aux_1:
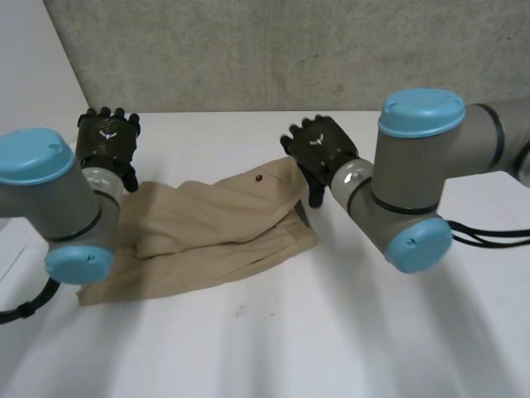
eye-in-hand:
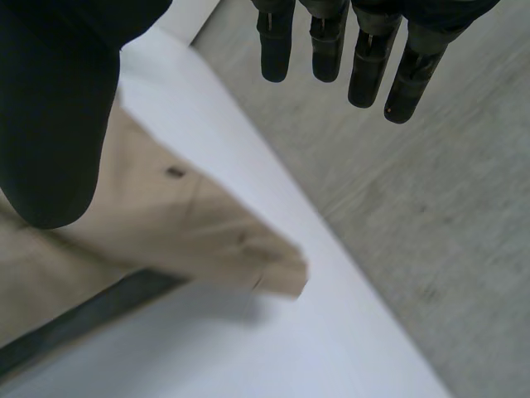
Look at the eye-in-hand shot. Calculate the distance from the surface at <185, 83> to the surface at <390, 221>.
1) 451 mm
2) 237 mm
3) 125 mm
1
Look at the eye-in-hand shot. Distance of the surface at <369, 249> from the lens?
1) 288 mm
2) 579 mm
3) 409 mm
2
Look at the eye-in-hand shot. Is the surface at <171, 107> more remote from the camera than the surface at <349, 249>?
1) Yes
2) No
2
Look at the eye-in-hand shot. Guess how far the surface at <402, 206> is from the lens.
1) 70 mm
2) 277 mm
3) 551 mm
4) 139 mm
3
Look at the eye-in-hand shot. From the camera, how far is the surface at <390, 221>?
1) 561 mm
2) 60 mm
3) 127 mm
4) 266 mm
1
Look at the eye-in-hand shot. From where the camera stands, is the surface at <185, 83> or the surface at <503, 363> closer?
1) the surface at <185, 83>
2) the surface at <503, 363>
2
